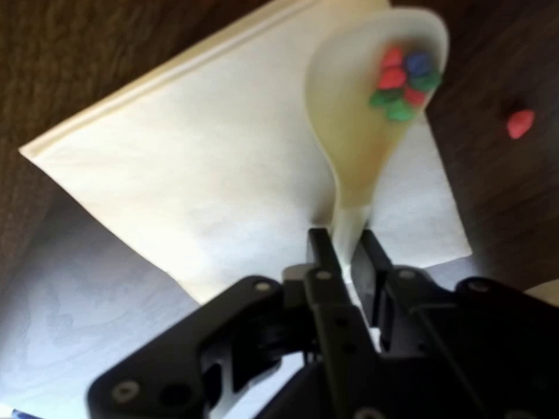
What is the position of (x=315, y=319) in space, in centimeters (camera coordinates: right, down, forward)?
(0.8, 2.6, 10.0)

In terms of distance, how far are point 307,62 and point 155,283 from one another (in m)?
0.135

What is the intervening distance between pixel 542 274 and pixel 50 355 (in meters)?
0.284

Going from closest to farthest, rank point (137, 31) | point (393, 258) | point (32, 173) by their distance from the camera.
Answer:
point (137, 31)
point (32, 173)
point (393, 258)

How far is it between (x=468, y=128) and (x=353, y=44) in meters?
0.049

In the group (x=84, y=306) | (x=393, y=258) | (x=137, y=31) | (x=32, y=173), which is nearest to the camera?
(x=137, y=31)

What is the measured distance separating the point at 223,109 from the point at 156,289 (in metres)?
0.116

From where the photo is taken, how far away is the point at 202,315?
4.19 inches

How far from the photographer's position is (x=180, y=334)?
9.9cm

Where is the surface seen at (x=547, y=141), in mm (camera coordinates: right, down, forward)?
(85, -22, 140)

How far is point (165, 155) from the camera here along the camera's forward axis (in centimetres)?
14.4

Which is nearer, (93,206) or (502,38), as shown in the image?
(502,38)

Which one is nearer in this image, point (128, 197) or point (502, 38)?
point (502, 38)

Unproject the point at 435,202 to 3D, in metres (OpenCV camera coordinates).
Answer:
(0.057, -0.003, 0.159)

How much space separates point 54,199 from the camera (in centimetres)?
16.2

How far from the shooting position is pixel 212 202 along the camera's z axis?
16.1 cm

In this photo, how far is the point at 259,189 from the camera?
15.5 cm

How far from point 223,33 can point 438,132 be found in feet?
0.239

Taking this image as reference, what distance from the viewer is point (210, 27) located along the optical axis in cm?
11.2

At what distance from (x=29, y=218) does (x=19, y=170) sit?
27 mm

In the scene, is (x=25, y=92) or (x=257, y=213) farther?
(x=257, y=213)

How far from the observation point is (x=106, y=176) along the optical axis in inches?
5.97

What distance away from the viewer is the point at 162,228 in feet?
0.569
